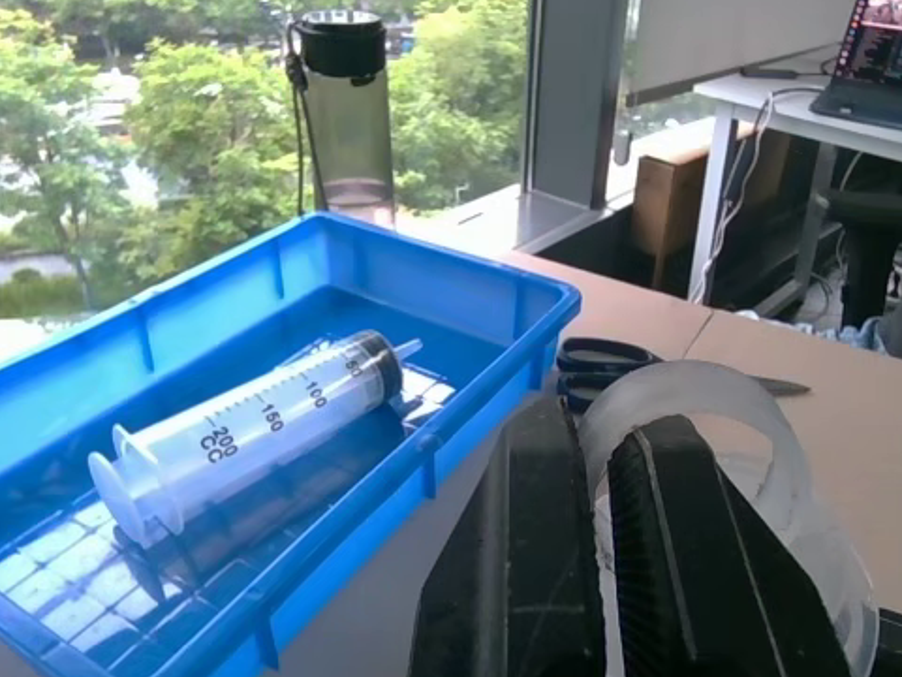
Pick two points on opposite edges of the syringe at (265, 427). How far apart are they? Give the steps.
Physical size: about 17.5 cm
Endpoints: (103, 499), (400, 368)
Apparent size = sqrt((400 - 103)^2 + (499 - 368)^2) = 325 px
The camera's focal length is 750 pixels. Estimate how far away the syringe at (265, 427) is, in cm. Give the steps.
Distance from the camera = focal length * physical size / apparent size = 750 * 17.5 / 325 = 40.4 cm
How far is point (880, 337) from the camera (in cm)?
94.4
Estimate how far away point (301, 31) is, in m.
0.562
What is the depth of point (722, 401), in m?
0.095
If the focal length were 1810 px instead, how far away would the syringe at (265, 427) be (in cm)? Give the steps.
Distance from the camera = focal length * physical size / apparent size = 1810 * 17.5 / 325 = 97.5 cm
